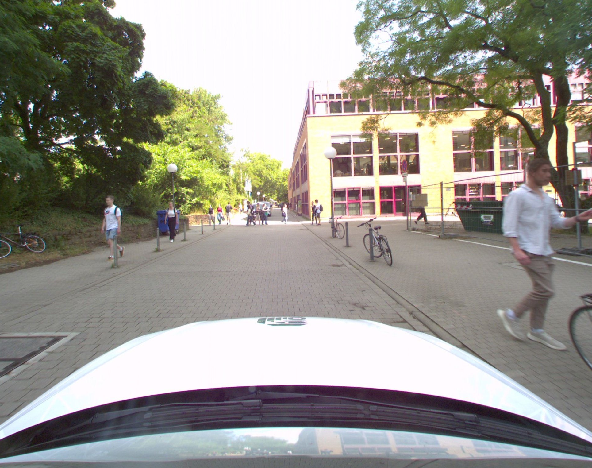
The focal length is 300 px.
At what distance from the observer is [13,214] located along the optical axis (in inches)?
373

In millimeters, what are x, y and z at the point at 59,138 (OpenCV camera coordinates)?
(-14050, -5563, 16379)

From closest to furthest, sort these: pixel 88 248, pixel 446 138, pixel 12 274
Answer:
pixel 12 274, pixel 88 248, pixel 446 138

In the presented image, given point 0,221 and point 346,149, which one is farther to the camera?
point 346,149

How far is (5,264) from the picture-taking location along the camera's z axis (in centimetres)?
747

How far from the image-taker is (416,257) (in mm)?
7772

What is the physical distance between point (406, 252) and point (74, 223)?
39.4ft

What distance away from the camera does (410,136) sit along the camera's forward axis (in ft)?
91.8

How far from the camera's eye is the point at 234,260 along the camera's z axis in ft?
27.7

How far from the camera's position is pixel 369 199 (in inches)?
1056

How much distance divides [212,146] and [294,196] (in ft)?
76.5

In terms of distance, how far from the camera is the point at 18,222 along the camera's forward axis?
30.5 feet

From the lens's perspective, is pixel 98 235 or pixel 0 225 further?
pixel 98 235

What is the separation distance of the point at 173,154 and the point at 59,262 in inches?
712

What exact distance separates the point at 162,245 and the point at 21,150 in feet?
18.3

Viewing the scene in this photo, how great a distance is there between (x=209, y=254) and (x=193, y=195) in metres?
17.1

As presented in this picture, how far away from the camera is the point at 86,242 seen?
36.1 feet

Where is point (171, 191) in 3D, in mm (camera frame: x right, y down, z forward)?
(-10214, -3467, 23687)

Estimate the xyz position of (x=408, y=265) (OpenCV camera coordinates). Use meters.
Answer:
(2.53, 0.68, 6.99)

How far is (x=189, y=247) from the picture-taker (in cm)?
1132

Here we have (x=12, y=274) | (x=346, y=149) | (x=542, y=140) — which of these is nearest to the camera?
(x=12, y=274)

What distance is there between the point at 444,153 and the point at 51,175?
27836 mm

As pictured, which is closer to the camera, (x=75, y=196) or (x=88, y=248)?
(x=88, y=248)
